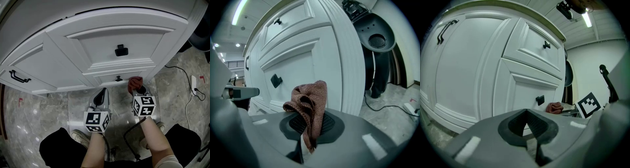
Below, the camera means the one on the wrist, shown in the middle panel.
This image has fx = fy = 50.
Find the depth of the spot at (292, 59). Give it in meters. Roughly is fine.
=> Roughly 0.10 m
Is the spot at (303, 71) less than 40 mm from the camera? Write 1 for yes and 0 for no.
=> 0
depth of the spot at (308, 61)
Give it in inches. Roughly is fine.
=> Roughly 4 in
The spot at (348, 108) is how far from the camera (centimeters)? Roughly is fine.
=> Roughly 9 cm
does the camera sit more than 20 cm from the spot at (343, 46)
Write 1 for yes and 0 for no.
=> 0
